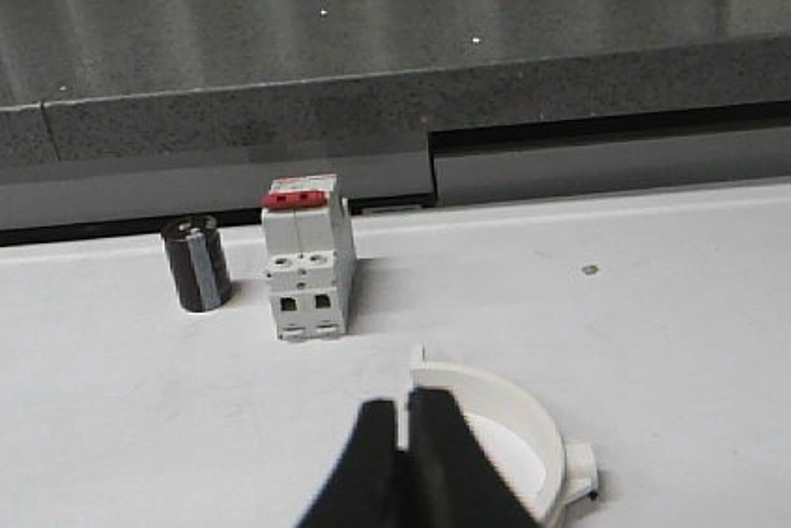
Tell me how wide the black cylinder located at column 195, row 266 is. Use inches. 1.2 inches
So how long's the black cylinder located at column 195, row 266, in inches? 2.1 inches
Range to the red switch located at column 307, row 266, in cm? 45.7 centimetres
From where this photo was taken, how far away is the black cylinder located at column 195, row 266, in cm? 49.9 centimetres
